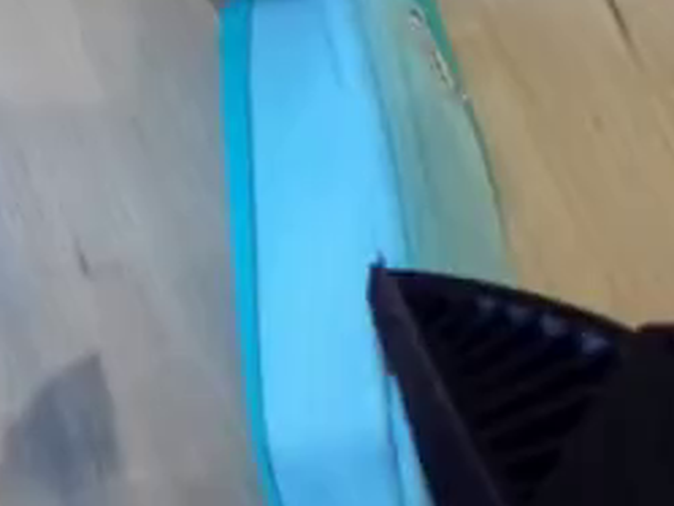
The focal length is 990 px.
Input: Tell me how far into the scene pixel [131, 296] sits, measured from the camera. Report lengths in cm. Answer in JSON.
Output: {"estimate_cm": 35.3}
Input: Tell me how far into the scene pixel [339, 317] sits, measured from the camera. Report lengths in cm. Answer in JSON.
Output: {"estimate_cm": 27.7}
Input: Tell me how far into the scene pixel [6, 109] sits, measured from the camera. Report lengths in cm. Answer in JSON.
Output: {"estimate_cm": 35.7}
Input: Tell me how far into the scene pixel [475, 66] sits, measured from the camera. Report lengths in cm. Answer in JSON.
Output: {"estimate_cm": 36.9}
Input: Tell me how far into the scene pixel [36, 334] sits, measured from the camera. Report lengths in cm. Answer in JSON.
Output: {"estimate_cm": 34.9}
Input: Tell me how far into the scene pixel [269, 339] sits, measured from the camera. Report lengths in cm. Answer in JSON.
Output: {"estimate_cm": 31.4}
